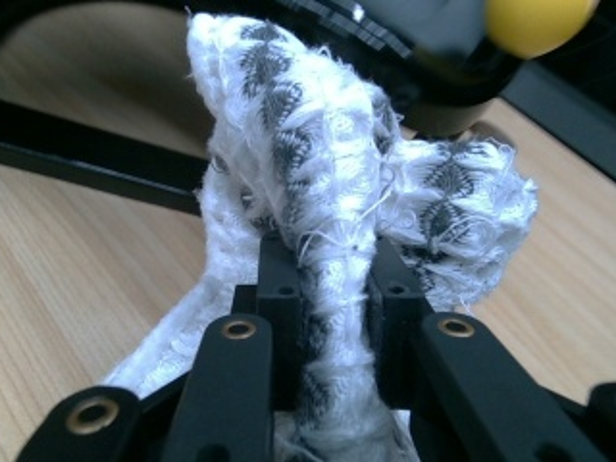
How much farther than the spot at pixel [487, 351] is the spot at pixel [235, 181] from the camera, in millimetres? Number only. 33
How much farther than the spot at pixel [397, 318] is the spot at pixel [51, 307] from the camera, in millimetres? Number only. 72
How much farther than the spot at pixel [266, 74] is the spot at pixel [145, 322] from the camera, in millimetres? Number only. 72
